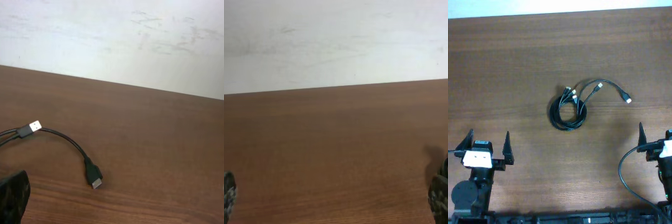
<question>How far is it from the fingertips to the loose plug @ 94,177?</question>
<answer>Roughly 8.2 in</answer>
